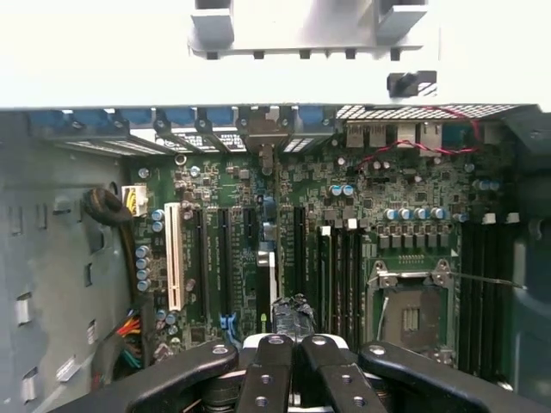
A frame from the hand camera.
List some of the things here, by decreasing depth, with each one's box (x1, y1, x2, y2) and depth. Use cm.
1. black RAM slot: [480, 225, 499, 380]; 29.3 cm
2. black RAM slot: [458, 224, 475, 373]; 28.6 cm
3. green computer motherboard: [131, 133, 514, 364]; 28.6 cm
4. black RAM slot: [294, 207, 307, 294]; 28.2 cm
5. blue capacitor: [414, 208, 428, 219]; 27.9 cm
6. blue capacitor: [431, 207, 445, 219]; 27.9 cm
7. black RAM slot: [218, 208, 232, 316]; 27.9 cm
8. blue capacitor: [384, 209, 398, 220]; 27.8 cm
9. blue capacitor: [156, 309, 167, 321]; 27.7 cm
10. black RAM slot: [194, 210, 210, 318]; 27.7 cm
11. blue capacitor: [165, 312, 176, 325]; 27.7 cm
12. black RAM slot: [243, 207, 258, 250]; 27.6 cm
13. blue capacitor: [343, 185, 354, 197]; 27.4 cm
14. blue capacitor: [136, 268, 151, 280]; 27.4 cm
15. blue capacitor: [137, 280, 151, 293]; 27.4 cm
16. blue capacitor: [136, 258, 150, 269]; 27.4 cm
17. blue capacitor: [135, 245, 150, 258]; 27.3 cm
18. blue capacitor: [152, 221, 164, 232]; 27.1 cm
19. blue capacitor: [152, 209, 164, 221]; 27.1 cm
20. white PCI slot: [164, 202, 184, 311]; 26.7 cm

